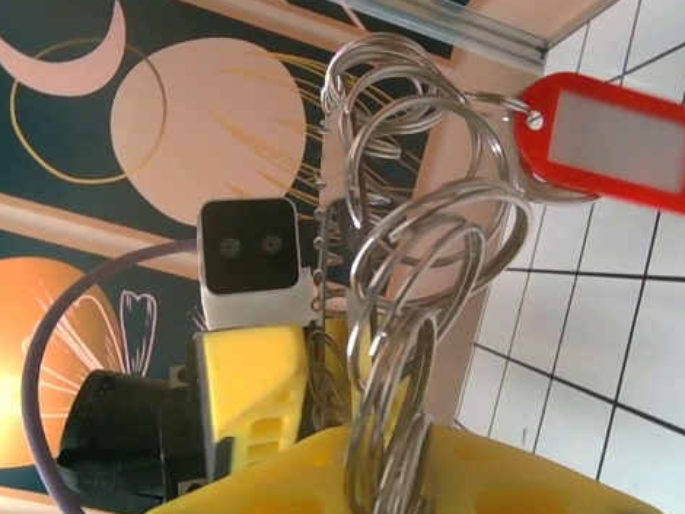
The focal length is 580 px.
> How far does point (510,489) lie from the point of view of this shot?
The estimated depth of point (510,489) from the camera is 0.069 metres.
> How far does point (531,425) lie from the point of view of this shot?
The estimated depth of point (531,425) from the camera is 0.542 metres.
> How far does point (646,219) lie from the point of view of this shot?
The estimated depth of point (646,219) from the camera is 0.448 metres.
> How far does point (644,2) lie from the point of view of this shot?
The estimated depth of point (644,2) from the camera is 0.529 metres.
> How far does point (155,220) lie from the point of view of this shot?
The estimated depth of point (155,220) from the camera is 0.765 metres.
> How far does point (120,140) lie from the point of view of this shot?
The estimated depth of point (120,140) from the camera is 0.759 metres.
